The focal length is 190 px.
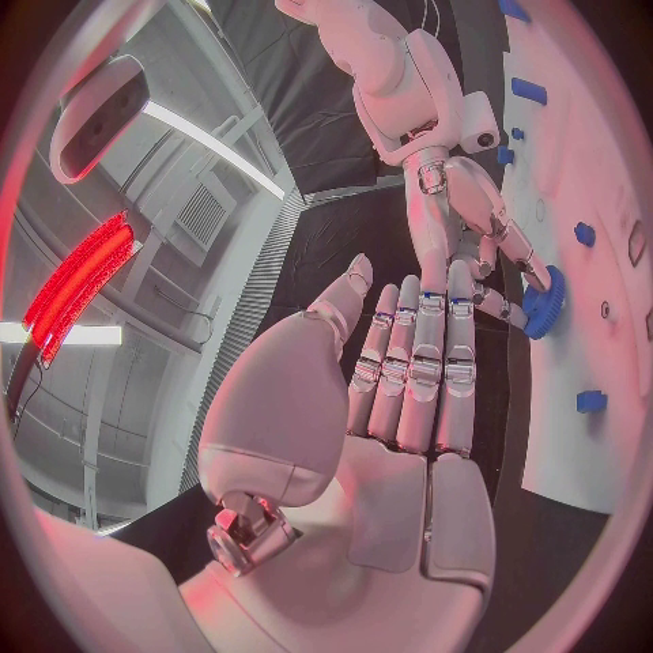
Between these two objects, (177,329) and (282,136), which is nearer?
(282,136)

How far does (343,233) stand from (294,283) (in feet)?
1.36

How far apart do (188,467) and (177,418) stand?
466mm

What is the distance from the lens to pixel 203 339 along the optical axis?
1.68 metres

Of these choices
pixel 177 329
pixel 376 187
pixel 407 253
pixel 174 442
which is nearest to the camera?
pixel 407 253

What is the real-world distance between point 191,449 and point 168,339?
3.060ft

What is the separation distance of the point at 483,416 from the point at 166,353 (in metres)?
2.84

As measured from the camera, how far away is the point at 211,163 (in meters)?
1.55

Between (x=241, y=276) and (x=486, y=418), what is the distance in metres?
2.00

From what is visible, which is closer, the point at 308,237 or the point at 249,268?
the point at 308,237

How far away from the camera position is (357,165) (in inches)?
40.58

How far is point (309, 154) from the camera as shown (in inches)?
42.20

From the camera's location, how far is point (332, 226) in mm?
1188

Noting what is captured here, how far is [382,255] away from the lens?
93.1cm

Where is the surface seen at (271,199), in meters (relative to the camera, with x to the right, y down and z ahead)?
(-0.700, -1.256, 1.959)

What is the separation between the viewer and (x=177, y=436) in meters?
1.38

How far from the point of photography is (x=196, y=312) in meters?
1.92

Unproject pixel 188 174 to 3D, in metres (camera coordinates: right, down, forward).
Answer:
(-1.539, -1.353, 1.406)

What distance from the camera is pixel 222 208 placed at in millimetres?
1847

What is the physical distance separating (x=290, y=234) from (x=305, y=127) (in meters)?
0.69

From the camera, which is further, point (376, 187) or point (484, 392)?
point (376, 187)

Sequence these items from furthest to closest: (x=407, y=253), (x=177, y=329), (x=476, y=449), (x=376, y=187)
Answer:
1. (x=177, y=329)
2. (x=376, y=187)
3. (x=407, y=253)
4. (x=476, y=449)

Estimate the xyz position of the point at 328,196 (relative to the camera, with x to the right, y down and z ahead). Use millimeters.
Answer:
(-9, -839, 1318)
